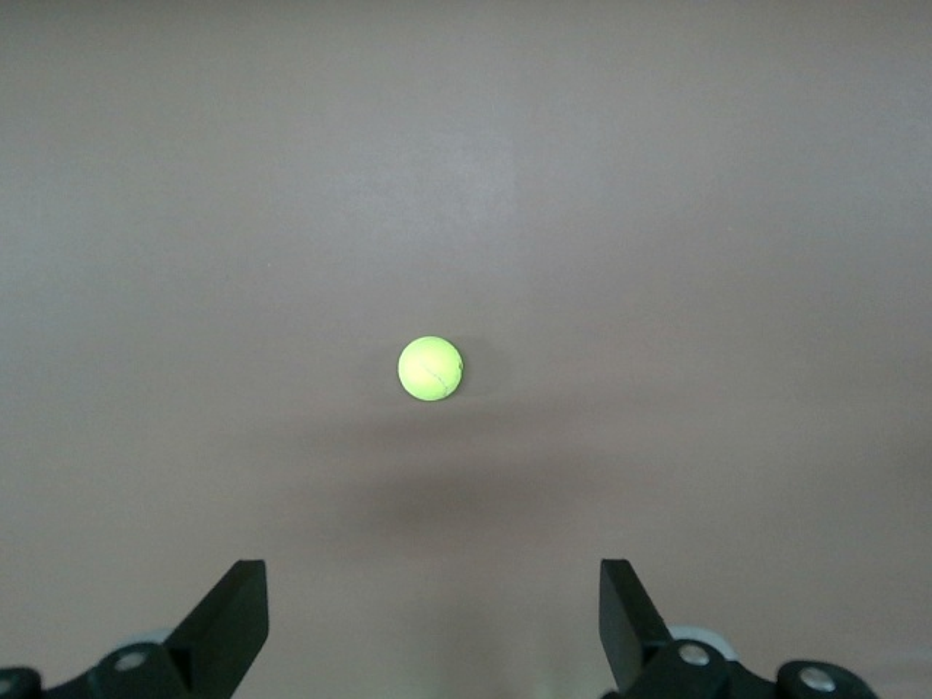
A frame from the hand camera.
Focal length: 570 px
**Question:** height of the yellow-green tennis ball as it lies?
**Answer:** approximately 2.0 inches

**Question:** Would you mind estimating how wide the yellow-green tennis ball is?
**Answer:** approximately 2.5 inches

